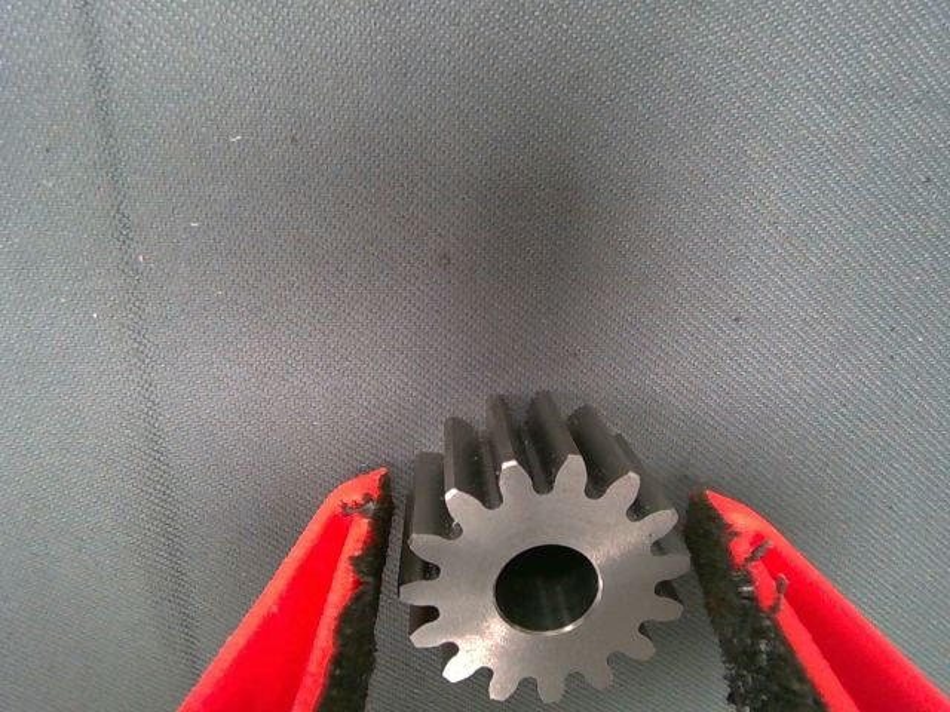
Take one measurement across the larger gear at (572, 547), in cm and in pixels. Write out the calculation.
Actual size: about 4.0 cm
Endpoints: (403, 542), (684, 551)
Apparent size = sqrt((684 - 403)^2 + (551 - 542)^2) = 281 px
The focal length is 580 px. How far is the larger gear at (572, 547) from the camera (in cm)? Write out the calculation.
Distance from the camera = focal length * actual size / apparent size = 580 * 4.0 / 281 = 8.3 cm
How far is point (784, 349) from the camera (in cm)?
10.4
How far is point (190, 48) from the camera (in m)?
0.081
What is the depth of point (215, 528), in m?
0.103
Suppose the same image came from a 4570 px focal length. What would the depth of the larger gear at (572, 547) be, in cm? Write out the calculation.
Distance from the camera = focal length * actual size / apparent size = 4570 * 4.0 / 281 = 65.1 cm
